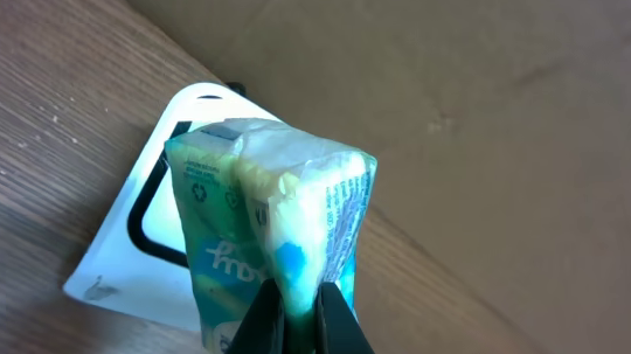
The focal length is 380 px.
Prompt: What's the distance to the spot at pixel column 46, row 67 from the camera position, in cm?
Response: That's 23.1cm.

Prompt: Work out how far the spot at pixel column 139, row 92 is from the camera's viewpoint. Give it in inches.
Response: Estimated at 10.4in.

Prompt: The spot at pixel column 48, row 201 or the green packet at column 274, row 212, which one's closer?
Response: the green packet at column 274, row 212

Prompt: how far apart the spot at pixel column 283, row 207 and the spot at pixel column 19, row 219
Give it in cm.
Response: Straight line: 19.7cm.

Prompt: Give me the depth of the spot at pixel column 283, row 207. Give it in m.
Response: The camera is 0.080m from the spot at pixel column 283, row 207.

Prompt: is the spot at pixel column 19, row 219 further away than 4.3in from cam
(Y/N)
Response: Y

